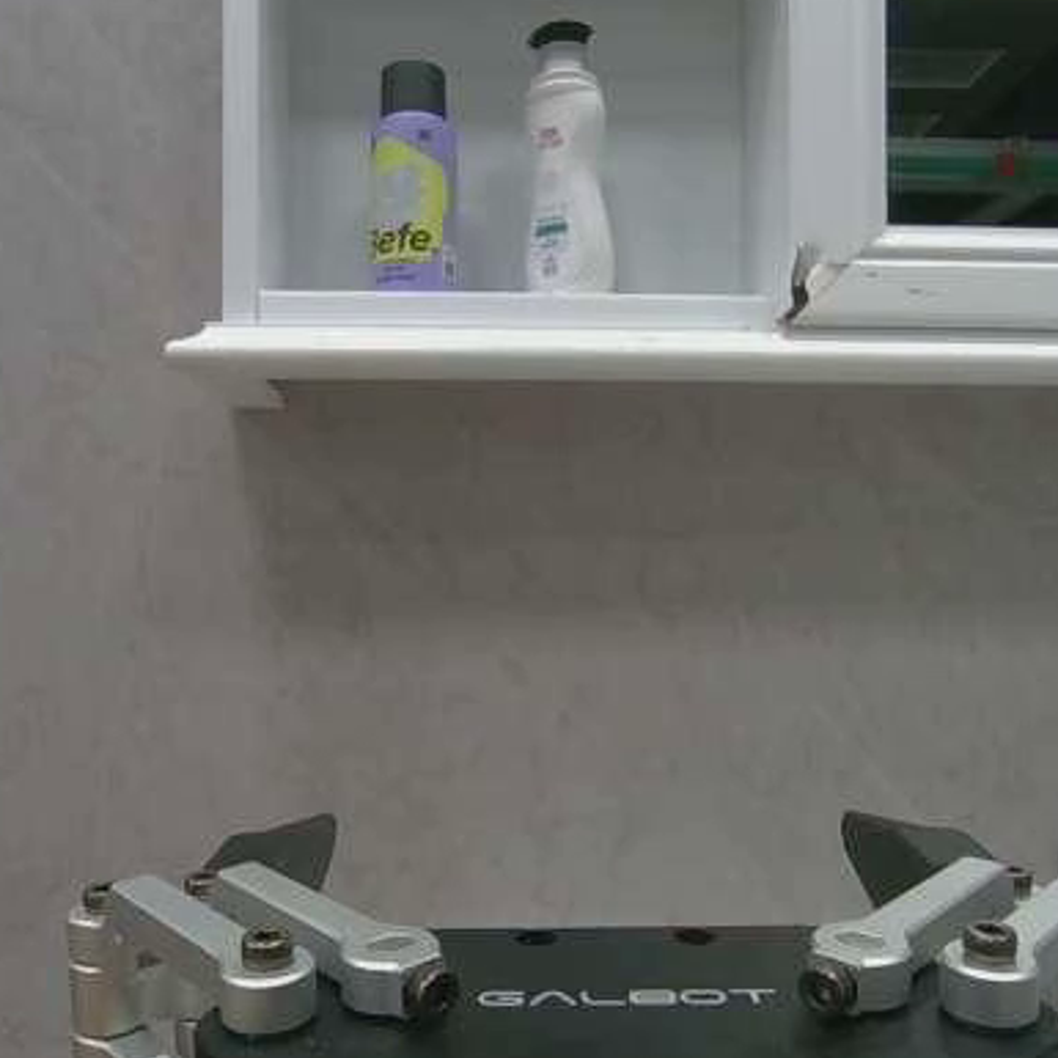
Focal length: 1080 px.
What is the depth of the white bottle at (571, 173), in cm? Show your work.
Physical size ≈ 13.9 cm
Opposite edges: (571, 20), (571, 292)
Size in pixels = 292 − 20 = 272 px
Depth = focal length × physical size / size in pixels = 1080 × 13.9 / 272 = 55.2 cm
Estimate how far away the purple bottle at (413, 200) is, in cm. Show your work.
Physical size ≈ 11.1 cm
Opposite edges: (413, 61), (413, 289)
Size in pixels = 289 − 61 = 228 px
Depth = focal length × physical size / size in pixels = 1080 × 11.1 / 228 = 52.6 cm
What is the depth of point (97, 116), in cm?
62.2
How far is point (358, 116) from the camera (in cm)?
62.4
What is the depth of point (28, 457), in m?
0.62
